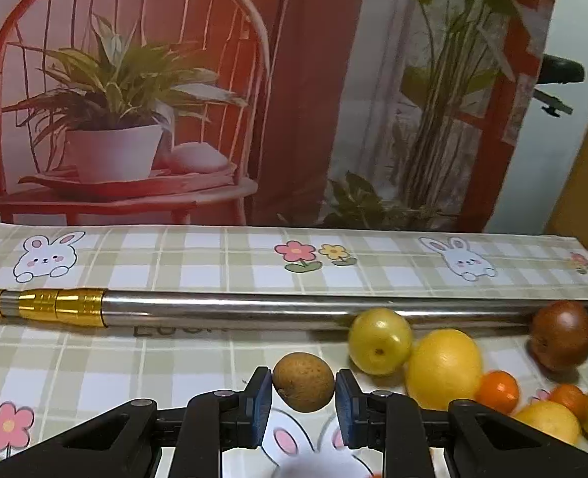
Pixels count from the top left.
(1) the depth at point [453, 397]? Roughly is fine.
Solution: Roughly 210mm from the viewpoint.
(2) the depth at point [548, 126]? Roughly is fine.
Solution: Roughly 906mm from the viewpoint.
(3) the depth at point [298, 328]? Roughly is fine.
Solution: Roughly 277mm from the viewpoint.
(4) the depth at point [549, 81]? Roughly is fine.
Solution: Roughly 710mm from the viewpoint.
